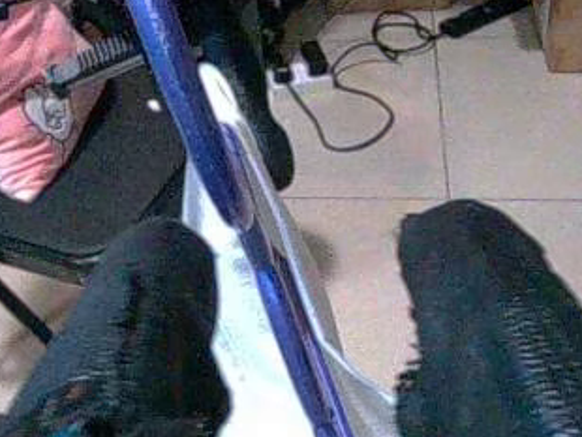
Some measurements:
Guess how far the surface at (x=111, y=430) is from the lens.
A) 3.2 cm B) 6.3 cm
Answer:
B
Can you tell how far the surface at (x=85, y=199) is from the camera?
A) 48.9 cm B) 90.8 cm C) 26.3 cm
Answer:
B
In terms of distance from the camera, does the surface at (x=49, y=25) exceed the surface at (x=487, y=336)?
A) No B) Yes
Answer:
B
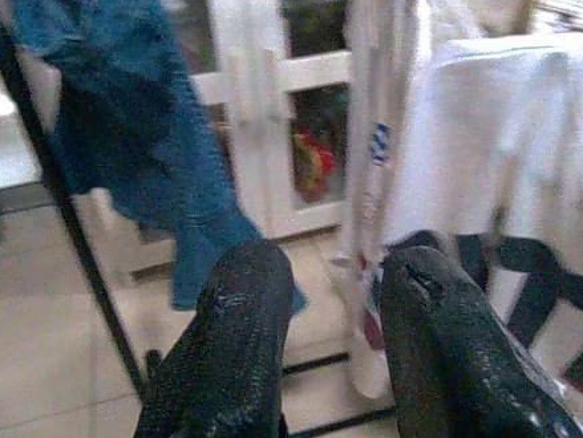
Guess how far the surface at (x=425, y=324) is from the lens.
A) 12.2 cm B) 4.5 cm C) 20.1 cm D) 7.4 cm
Answer:
D
Can you tell how far the surface at (x=170, y=94) is from the camera?
A) 7.8 cm B) 14.2 cm C) 25.8 cm D) 46.9 cm
Answer:
D
In terms of distance from the camera, does the surface at (x=97, y=182) exceed the surface at (x=191, y=187)?
A) Yes B) No
Answer:
A
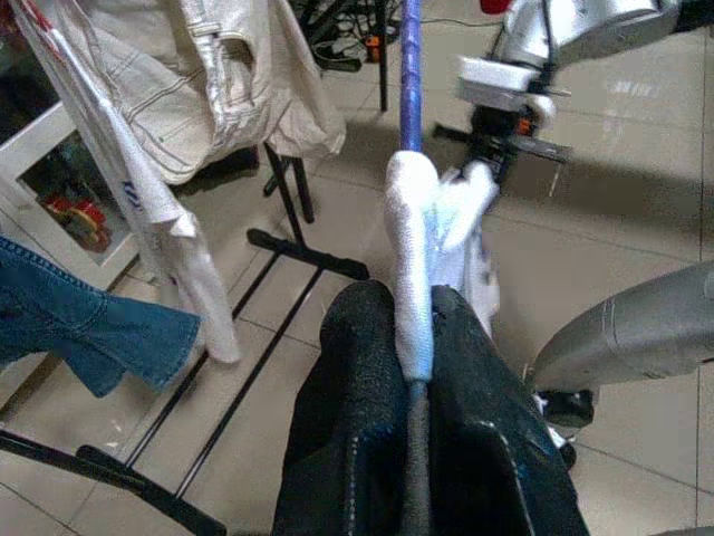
Guess how far the surface at (x=444, y=336) is from the lens.
A) 7.2 cm B) 4.7 cm
Answer:
A
Can you tell how far the surface at (x=61, y=318) is from the camera?
A) 49.4 cm B) 24.8 cm
Answer:
A
In terms of distance from the camera, does the surface at (x=414, y=212) exceed the surface at (x=571, y=344)?
A) No B) Yes
Answer:
A
